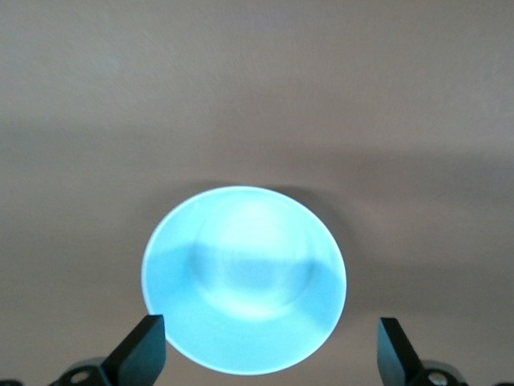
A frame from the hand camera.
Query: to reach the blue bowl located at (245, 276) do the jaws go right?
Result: Nope.
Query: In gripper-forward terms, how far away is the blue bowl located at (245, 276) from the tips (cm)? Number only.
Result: 9.2
